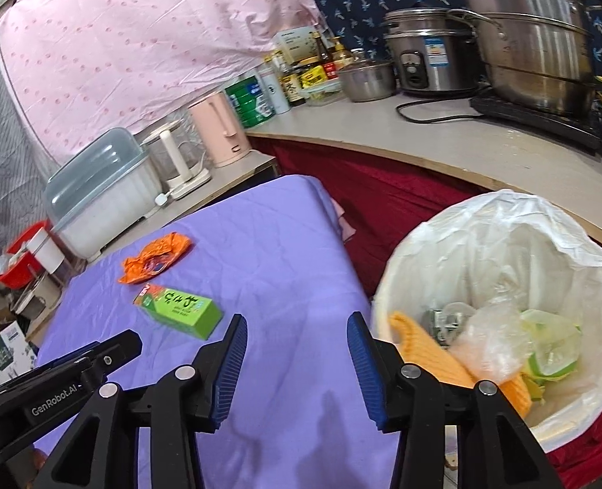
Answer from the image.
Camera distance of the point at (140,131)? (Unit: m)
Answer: 0.787 m
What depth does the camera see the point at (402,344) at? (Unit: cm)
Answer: 16.5 cm
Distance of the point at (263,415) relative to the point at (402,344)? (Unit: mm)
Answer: 129 mm
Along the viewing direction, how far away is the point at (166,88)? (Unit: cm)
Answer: 76.8 cm
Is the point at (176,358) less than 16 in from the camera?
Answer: yep
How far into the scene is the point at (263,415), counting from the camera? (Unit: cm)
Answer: 19.1 cm
